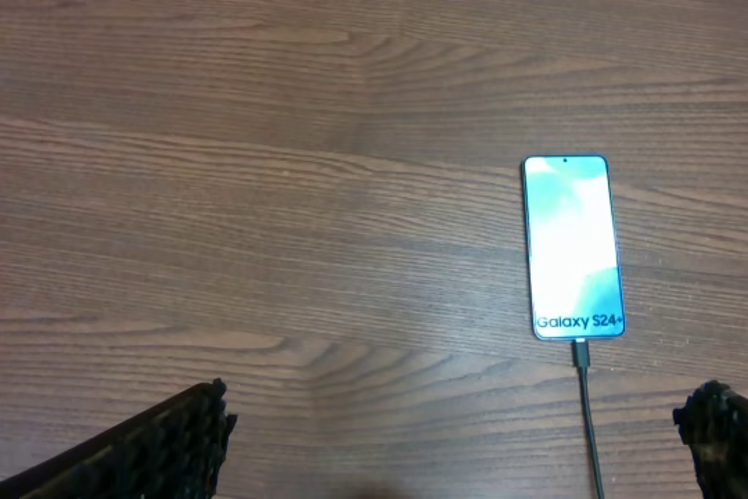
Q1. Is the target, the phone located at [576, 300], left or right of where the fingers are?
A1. right

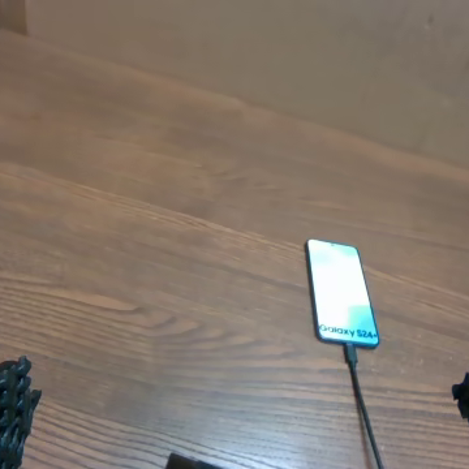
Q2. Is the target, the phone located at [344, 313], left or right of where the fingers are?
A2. right

